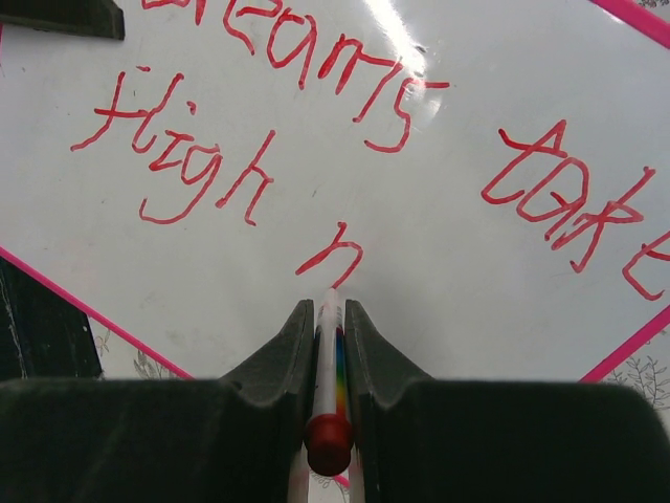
Taking depth into account, pixel x=209, y=159 and pixel x=40, y=121 are 0.104m apart.
Measured from the camera, pixel x=40, y=121 is 0.224m away.
The real-world distance between pixel x=16, y=110 and pixel x=369, y=263 is approximately 0.211m.
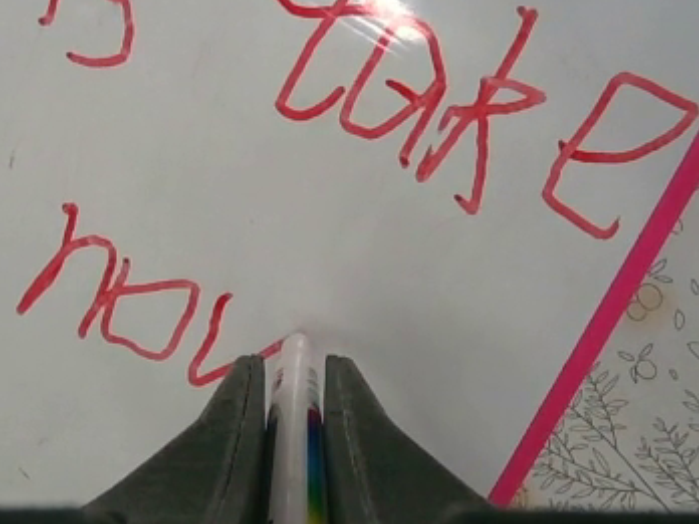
Taking depth into account, pixel x=597, y=57 and pixel x=266, y=85 are 0.076m apart.
Measured from the camera, pixel x=583, y=157 is 0.183m away.
The real-world distance between pixel x=629, y=366 and pixel x=268, y=488 is approximately 0.193m.
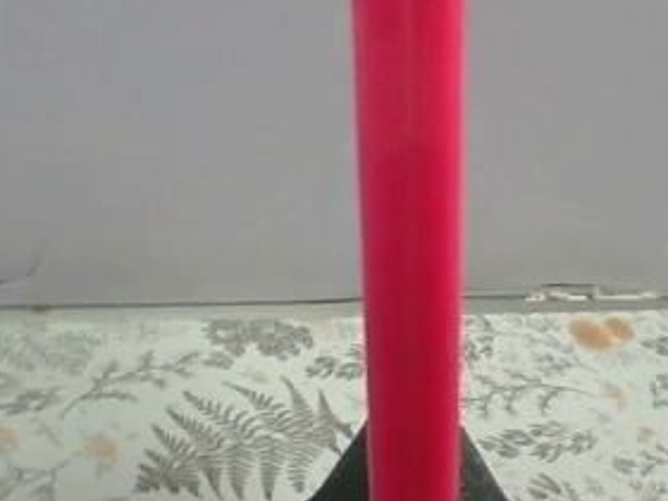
Taking depth into account, pixel x=161, y=499 and pixel x=597, y=32 are 0.440m apart.
Measured from the camera, pixel x=566, y=158 is 0.753m away.
The real-world distance between pixel x=63, y=421 and pixel x=96, y=359 is approximately 0.057m.
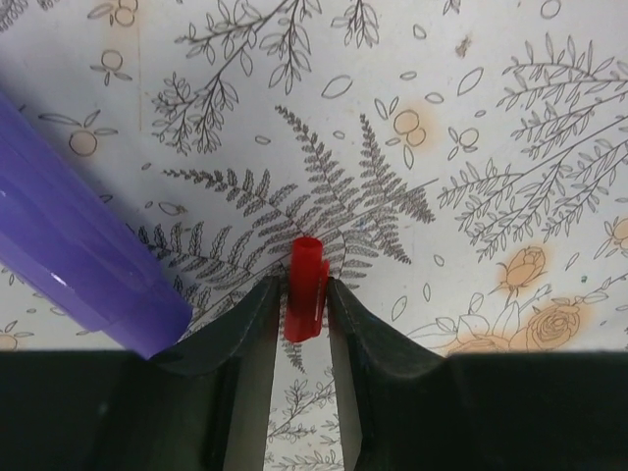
Taking depth into account, pixel x=531, y=271 and pixel x=577, y=447 are 0.151m apart.
Measured from the camera, pixel x=388, y=20 is 0.117m away.
The real-world distance between pixel x=134, y=289 and pixel x=388, y=20 is approximately 0.113m.
